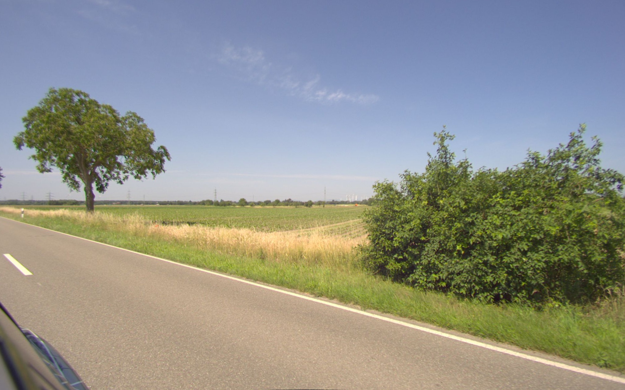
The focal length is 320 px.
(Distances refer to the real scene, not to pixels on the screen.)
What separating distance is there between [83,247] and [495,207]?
12505 millimetres

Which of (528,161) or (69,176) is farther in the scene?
(69,176)

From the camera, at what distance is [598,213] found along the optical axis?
4.23 metres

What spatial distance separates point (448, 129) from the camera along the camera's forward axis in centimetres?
533

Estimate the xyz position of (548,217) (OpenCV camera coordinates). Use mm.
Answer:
(3423, 329, 4609)

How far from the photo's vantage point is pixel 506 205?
17.3 feet

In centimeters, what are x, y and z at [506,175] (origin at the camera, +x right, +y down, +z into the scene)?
(329, -29, 538)

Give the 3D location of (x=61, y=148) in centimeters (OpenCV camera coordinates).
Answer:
(-1906, -343, 2515)

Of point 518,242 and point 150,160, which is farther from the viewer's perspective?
point 150,160

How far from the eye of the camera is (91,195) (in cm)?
2688

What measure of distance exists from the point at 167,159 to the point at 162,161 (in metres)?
0.47

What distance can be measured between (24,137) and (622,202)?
33055mm

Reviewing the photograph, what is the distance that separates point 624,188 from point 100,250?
12775 mm

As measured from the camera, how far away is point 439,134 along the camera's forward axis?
18.0 feet

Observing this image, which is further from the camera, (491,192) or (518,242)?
(491,192)

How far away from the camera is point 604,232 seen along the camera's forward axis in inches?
178

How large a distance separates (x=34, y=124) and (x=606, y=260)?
3181 cm

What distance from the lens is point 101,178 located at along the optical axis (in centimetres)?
2996

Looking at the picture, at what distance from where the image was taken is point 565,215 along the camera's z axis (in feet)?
15.8

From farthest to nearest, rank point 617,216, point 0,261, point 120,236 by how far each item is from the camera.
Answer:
point 120,236
point 0,261
point 617,216

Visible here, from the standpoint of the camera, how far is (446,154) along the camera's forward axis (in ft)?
18.1

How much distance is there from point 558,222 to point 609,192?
33.2 inches

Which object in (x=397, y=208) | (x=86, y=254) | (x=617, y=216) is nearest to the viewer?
(x=617, y=216)
